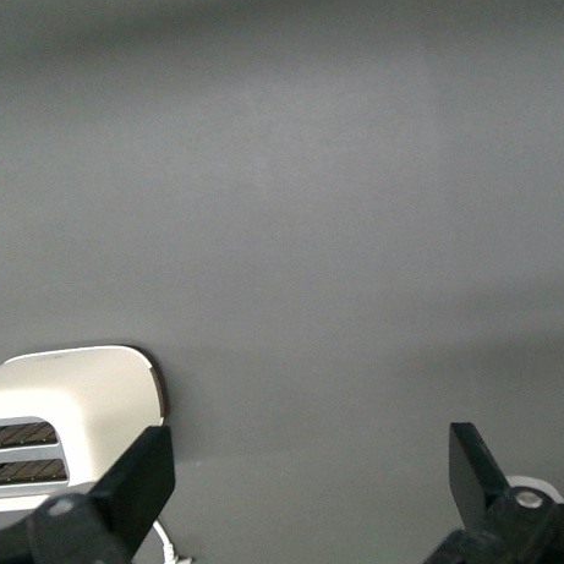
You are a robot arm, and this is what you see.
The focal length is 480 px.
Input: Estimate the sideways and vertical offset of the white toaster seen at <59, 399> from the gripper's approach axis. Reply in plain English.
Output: The gripper should go 279 millimeters left and 91 millimeters down.
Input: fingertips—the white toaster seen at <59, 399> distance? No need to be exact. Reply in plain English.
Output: The gap is 425 millimeters.
